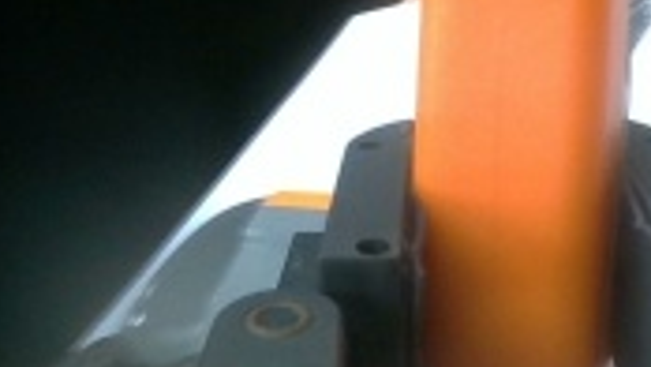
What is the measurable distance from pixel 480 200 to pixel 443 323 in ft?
0.05

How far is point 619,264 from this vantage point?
0.09m

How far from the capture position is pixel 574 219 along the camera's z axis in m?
0.08

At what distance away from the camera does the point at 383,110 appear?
486mm

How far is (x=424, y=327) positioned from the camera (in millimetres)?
89

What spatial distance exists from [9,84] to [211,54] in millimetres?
229

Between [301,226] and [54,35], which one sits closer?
[301,226]

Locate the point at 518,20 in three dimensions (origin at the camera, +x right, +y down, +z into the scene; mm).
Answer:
(20, -17, 82)

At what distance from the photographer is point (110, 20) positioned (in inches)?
38.49

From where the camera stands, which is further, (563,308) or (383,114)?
(383,114)

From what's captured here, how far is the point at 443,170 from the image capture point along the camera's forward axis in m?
0.09

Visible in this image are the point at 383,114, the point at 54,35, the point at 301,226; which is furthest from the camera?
the point at 54,35

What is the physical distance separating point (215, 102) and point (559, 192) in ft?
3.07

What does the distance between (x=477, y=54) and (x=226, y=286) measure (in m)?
0.37

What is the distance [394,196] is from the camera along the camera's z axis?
8.7cm

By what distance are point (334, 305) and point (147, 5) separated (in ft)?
3.21

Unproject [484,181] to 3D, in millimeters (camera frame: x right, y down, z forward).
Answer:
(17, 0, 86)

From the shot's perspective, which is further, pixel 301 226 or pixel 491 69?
pixel 301 226

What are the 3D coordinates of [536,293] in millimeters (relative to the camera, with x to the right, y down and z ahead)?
(23, 12, 86)

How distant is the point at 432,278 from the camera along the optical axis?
8.9 cm

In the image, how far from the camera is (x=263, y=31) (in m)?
1.07

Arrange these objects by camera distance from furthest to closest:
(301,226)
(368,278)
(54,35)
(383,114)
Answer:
(54,35)
(383,114)
(301,226)
(368,278)

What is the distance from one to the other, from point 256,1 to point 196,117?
0.628 ft
